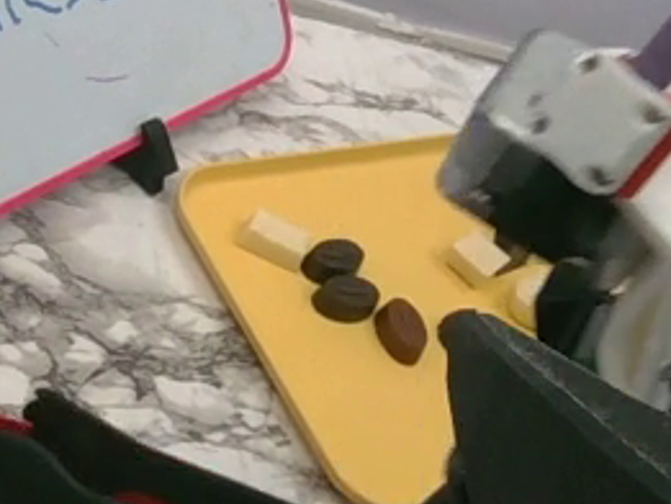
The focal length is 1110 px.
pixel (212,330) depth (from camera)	55.9 cm
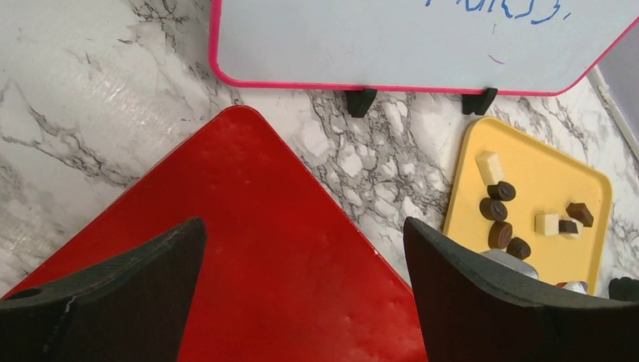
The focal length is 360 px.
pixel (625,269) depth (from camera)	57.2 cm
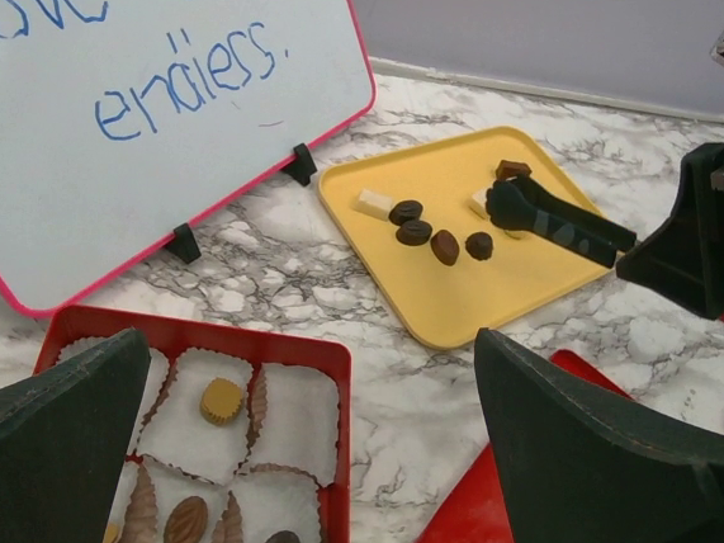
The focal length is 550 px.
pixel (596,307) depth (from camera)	56.8 cm
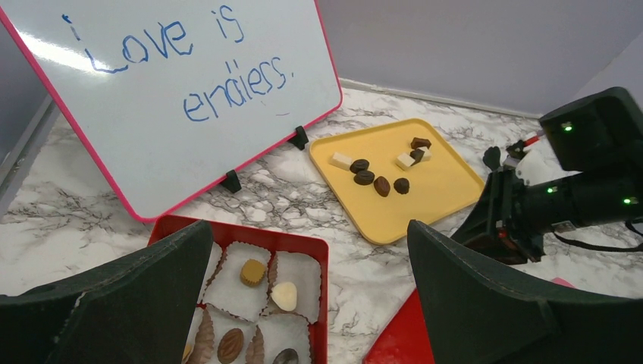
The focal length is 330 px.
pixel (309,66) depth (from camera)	56.1 cm
